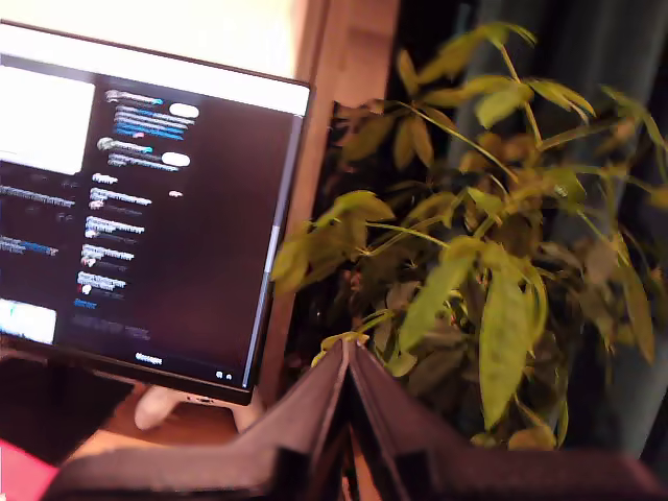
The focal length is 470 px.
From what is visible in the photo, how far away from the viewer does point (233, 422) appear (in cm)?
63.2

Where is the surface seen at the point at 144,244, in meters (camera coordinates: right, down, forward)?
(-0.196, -0.006, 0.477)

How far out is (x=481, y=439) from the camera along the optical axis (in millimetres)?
449

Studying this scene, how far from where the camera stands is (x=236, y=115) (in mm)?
458

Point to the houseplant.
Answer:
(470, 239)

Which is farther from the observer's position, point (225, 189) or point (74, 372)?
point (74, 372)

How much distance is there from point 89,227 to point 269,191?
0.611 feet

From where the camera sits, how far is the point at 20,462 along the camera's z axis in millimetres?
351

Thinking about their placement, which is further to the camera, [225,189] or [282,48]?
[282,48]

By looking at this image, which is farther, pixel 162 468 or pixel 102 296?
pixel 102 296

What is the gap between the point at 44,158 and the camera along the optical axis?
0.473m

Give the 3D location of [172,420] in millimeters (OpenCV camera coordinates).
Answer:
(-215, 218, 612)

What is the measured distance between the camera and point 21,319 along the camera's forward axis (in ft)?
1.629

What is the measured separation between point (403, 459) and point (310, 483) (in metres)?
0.018

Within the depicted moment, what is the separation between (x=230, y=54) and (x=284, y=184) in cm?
21.5

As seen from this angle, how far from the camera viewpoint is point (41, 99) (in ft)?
1.528

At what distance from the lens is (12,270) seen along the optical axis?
49.0 cm

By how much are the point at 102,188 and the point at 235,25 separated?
0.251 meters
